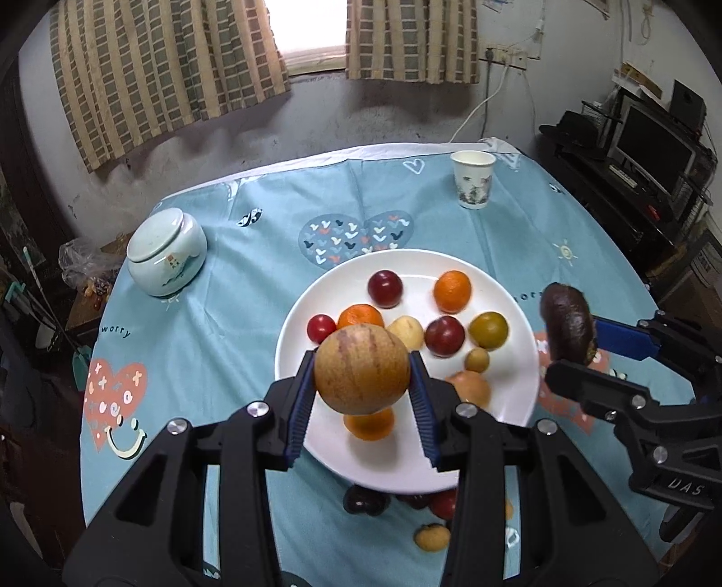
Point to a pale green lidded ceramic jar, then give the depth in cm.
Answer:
[165, 253], 30.1 cm

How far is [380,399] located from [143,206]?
1.31 meters

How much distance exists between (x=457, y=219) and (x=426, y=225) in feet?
0.17

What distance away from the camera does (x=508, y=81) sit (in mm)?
781

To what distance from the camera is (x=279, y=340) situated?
25.6cm

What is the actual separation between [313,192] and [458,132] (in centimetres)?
81.8

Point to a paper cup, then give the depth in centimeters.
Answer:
(472, 179), 37.3 centimeters

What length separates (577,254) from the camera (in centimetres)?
33.1

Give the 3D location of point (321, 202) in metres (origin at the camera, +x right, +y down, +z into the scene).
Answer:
(-0.065, -0.138, 0.438)

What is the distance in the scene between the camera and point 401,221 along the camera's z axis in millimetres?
399

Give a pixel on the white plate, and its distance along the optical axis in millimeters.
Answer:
[406, 267], 320 millimeters

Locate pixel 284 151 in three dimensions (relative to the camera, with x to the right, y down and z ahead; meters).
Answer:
(-0.288, -0.513, 0.936)

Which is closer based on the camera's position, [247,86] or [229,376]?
[229,376]

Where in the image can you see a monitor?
(654,145)

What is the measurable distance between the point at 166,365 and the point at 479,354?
35.3cm

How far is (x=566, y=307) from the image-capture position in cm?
9.9

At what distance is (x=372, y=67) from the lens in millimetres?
664

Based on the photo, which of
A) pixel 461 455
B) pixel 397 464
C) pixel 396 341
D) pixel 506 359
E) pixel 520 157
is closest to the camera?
pixel 461 455

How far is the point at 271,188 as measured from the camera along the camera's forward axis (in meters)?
0.47

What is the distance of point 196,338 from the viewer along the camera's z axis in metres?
0.29

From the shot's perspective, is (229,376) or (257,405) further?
(229,376)
